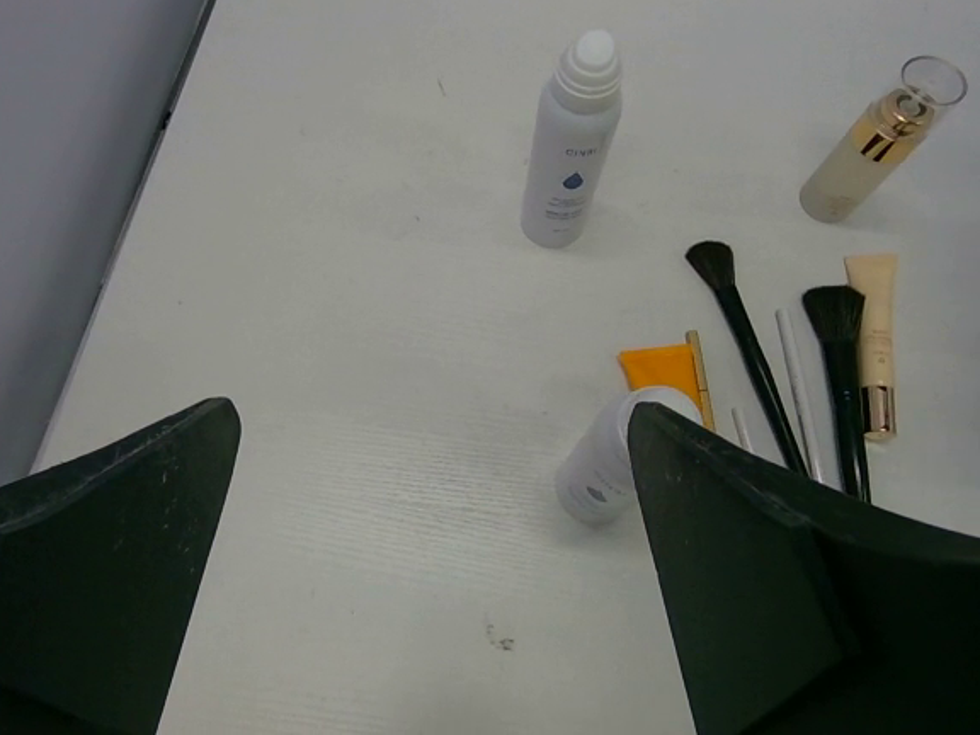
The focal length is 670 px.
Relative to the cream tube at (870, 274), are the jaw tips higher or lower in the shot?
The jaw tips are lower in the shot.
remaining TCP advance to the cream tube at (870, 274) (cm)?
Around 22.2 centimeters to go.
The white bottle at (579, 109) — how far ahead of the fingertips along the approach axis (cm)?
Roughly 20.7 centimeters ahead of the tips.
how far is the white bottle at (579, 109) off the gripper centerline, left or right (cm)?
Should be 6.3 centimeters right.
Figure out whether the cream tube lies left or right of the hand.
For the cream tube, it's right.
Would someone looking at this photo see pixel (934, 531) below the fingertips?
Yes.
